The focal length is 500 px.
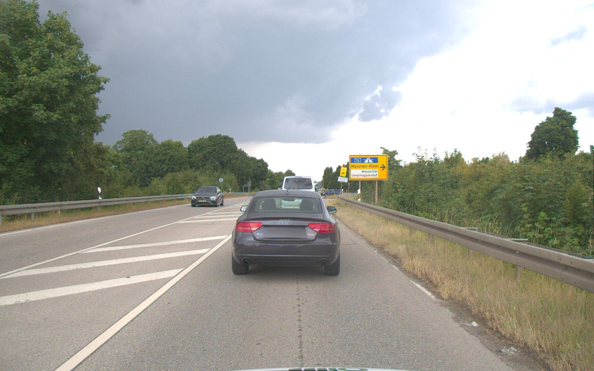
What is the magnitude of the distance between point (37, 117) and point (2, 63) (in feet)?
8.95

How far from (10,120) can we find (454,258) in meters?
19.4

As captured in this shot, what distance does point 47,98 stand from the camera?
820 inches

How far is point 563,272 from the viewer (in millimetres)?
5406

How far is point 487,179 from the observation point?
1407 inches

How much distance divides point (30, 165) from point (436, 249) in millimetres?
18435

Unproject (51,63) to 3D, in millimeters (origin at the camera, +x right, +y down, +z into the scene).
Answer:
(-10819, -4897, 21598)

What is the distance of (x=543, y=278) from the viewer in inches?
255

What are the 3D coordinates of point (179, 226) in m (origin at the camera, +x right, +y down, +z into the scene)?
(-4.39, 1.51, 17.91)

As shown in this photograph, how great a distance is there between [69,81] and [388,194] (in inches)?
654

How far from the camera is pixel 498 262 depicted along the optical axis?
7950 millimetres

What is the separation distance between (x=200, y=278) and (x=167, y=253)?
306cm

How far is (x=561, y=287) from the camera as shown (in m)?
6.02

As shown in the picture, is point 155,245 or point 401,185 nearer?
point 155,245

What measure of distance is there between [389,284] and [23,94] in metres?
19.3

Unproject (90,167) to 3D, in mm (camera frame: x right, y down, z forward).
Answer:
(-13438, -942, 31735)

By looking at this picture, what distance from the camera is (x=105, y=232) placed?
15531 millimetres

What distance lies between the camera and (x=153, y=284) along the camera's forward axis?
7.56 metres

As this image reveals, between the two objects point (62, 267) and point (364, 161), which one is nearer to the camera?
point (62, 267)

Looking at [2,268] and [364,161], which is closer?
[2,268]

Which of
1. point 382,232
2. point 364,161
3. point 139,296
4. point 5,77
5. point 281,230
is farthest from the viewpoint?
point 364,161

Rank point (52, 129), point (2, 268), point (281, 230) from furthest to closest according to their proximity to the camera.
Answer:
point (52, 129) → point (2, 268) → point (281, 230)

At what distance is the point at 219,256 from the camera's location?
10.7 metres
